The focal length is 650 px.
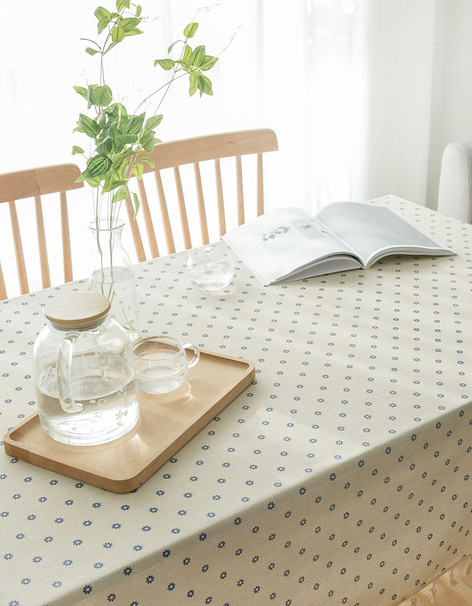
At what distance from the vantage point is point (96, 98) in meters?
0.80

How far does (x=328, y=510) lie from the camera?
30.5 inches

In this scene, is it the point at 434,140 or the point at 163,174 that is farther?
the point at 434,140

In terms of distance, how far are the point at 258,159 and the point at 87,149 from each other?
81 cm

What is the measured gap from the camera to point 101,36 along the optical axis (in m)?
2.16

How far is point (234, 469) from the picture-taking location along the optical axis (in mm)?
772

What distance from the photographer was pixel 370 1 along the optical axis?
2570 millimetres

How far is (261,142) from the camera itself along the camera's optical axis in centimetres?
168

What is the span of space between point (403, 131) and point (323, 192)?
0.49 m

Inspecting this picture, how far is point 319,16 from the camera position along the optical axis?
255 cm

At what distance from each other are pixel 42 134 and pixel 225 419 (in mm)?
1583

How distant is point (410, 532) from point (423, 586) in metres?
0.12

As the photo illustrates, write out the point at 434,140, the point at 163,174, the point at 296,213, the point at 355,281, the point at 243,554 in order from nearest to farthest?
the point at 243,554 < the point at 355,281 < the point at 296,213 < the point at 163,174 < the point at 434,140

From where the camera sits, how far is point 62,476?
2.52 ft

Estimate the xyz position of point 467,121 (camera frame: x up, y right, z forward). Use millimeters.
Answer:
(863, 1102, 3088)

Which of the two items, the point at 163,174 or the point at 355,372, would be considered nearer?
the point at 355,372

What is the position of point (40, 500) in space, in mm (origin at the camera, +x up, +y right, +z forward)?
(-223, -221, 734)

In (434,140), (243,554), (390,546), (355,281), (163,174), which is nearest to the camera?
(243,554)

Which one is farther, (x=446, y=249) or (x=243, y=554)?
(x=446, y=249)

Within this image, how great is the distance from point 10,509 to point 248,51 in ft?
6.87

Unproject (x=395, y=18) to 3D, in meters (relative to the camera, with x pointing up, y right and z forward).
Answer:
(1.19, 0.67, 2.72)

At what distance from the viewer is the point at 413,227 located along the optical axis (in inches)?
56.1

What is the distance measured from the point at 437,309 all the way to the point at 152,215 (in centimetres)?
151
